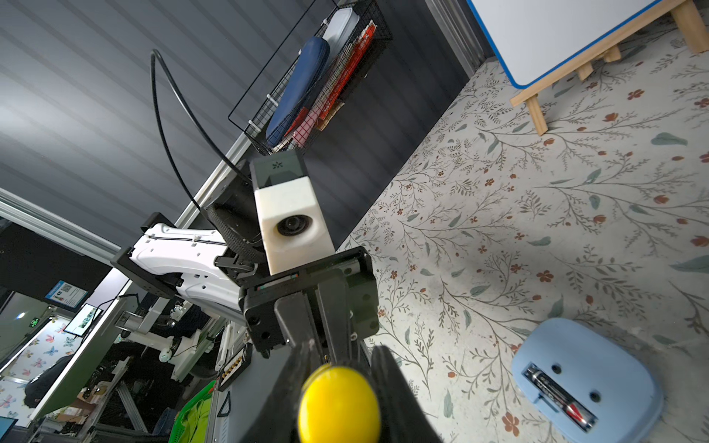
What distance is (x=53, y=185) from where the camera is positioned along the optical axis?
0.562 metres

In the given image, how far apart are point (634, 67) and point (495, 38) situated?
0.215 metres

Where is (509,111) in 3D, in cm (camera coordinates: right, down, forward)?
(36.3, -21.6, 54.3)

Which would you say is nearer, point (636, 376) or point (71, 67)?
point (636, 376)

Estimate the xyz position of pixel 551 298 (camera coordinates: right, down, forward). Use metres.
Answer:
(0.262, 0.096, 0.311)

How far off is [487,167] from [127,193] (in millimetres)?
833

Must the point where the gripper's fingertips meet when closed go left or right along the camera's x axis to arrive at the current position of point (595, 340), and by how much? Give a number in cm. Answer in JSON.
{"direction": "right", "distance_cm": 24.1}

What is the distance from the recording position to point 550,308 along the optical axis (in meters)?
0.308

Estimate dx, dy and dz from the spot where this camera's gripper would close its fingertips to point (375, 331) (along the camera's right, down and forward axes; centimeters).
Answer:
(2.6, 3.9, 11.4)

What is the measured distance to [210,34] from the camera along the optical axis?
561 mm

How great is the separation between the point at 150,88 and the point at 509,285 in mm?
792

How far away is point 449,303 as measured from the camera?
1.332 feet

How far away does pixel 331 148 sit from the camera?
28.18 inches

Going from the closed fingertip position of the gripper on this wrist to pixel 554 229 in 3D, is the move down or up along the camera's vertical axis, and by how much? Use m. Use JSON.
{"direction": "up", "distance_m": 0.034}

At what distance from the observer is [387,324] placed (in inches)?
18.69

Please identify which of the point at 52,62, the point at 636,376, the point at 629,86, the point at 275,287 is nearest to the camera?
the point at 275,287

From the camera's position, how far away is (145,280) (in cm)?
39.2

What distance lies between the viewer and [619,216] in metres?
0.306

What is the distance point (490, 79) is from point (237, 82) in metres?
0.648

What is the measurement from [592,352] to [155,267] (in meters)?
0.534

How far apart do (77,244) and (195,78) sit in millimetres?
471

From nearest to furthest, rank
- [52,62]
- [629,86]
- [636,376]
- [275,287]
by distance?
[275,287] < [636,376] < [629,86] < [52,62]

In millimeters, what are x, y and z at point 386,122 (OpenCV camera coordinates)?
(129, -265, 743)

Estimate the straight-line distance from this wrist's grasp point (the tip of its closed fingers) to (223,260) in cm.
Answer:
25.7

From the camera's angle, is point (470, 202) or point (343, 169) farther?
point (343, 169)

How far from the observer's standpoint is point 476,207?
0.469 meters

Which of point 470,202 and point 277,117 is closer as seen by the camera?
point 470,202
